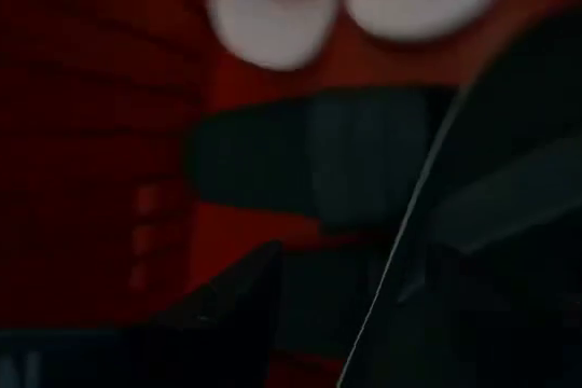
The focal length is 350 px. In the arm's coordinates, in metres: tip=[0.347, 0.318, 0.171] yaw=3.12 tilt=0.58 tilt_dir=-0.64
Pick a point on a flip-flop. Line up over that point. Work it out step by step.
Flip-flop: at (272, 31)
Spot straight below the gripper: (427, 225)
Gap right in the picture ≈ -0.104 m
Gap up in the picture ≈ 0.131 m
Picture right, in the arm's axes = (cos(yaw), sin(yaw)) = (cos(3.12), sin(3.12)) = (-1.000, 0.022)
Picture up, in the arm's axes = (-sin(yaw), cos(yaw)) = (-0.022, -1.000)
Move = gap right × picture right + gap up × picture up = -0.104 × (-1.000, 0.022) + 0.131 × (-0.022, -1.000) = (0.101, -0.133) m
Target = tip + move = (0.347, 0.318) + (0.101, -0.133) = (0.448, 0.185) m
Length of the move = √(0.101² + (-0.133)²) = 0.167 m
Already lined up (within 0.02 m)? 0.167 ≥ 0.02, so no
